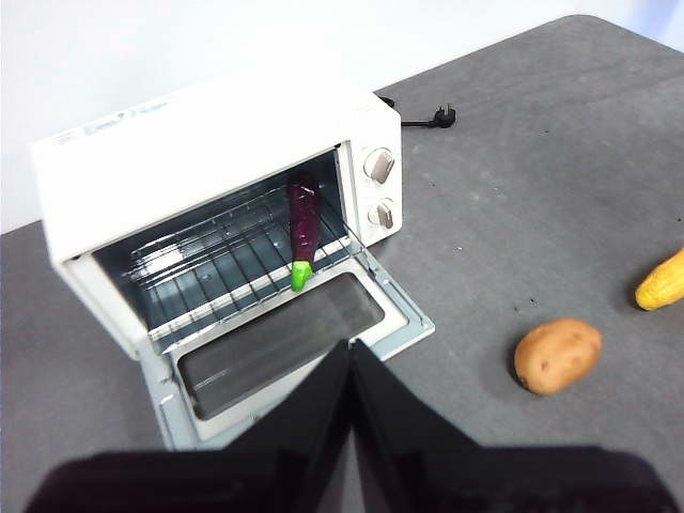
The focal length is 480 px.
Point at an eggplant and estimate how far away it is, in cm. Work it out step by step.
Pixel: (302, 228)
Edge pixels: (290, 232), (318, 231)
Size in pixels = sqrt((318 - 290)**2 + (232 - 231)**2) = 28 px
Actual size ~ 3.2 cm
Depth = focal length * actual size / size in pixels = 480 * 3.2 / 28 = 54.9 cm
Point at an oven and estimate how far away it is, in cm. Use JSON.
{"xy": [214, 150], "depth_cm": 49.4}
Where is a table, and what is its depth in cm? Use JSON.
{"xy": [513, 214], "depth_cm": 67.8}
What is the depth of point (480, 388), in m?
0.517
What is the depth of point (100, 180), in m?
0.479
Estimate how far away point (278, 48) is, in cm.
78.0
